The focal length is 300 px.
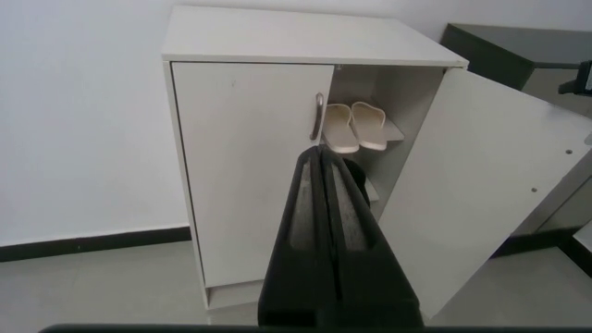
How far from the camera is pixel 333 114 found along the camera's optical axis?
2.031 ft

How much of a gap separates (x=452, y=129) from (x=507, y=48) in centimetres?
21.8

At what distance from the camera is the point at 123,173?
764 mm

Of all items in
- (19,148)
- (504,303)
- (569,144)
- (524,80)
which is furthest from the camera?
(504,303)

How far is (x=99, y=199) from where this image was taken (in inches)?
31.42

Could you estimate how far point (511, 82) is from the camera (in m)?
0.57

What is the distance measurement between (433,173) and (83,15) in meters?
0.71

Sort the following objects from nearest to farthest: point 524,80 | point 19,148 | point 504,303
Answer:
point 524,80 < point 19,148 < point 504,303

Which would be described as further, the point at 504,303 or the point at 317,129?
the point at 504,303

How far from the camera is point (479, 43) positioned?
0.63 meters

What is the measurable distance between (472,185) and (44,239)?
3.499 ft

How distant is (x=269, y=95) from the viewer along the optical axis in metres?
0.43

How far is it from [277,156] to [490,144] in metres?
0.34

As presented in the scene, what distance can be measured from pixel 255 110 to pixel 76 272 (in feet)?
2.60

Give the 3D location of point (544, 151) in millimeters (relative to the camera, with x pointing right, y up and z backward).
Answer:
(354, 27, -424)

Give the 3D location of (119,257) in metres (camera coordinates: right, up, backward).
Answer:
(-0.518, -0.260, -0.898)

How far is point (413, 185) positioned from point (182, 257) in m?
0.70

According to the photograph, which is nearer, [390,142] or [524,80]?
[524,80]

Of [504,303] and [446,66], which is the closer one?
[446,66]

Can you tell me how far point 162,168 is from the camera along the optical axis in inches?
30.72

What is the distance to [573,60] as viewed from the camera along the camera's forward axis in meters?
0.56

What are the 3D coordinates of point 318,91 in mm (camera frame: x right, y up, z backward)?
(36, 116, -446)

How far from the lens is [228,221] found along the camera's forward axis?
1.901 feet
